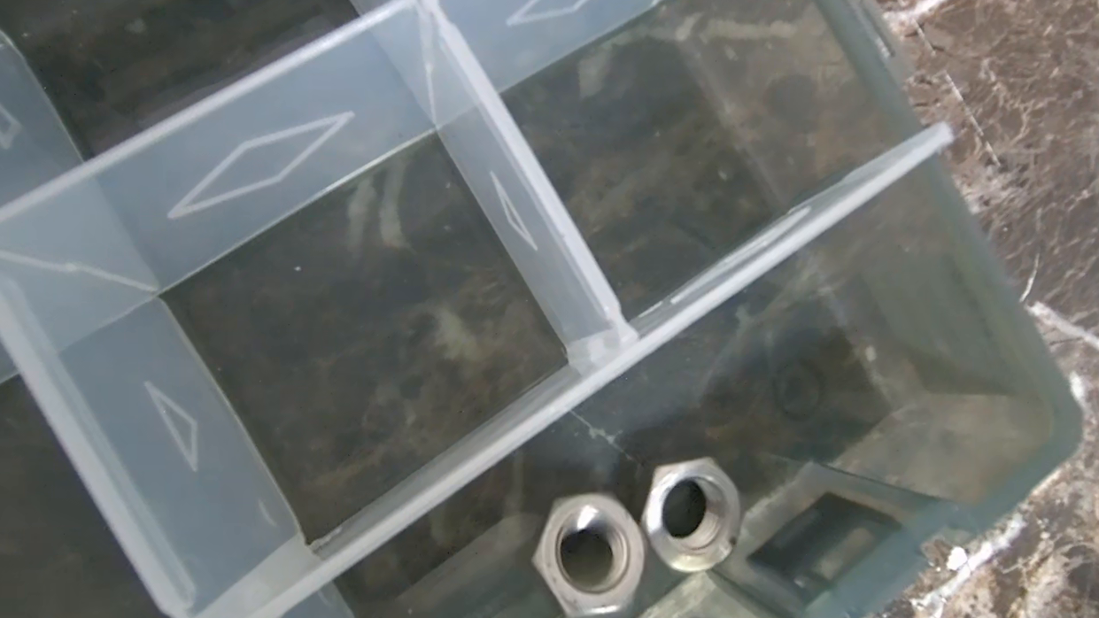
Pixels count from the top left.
Query: Is the silver nut at pixel 588,559's width bigger than 0.04 metres? Reply YES or NO.
Result: NO
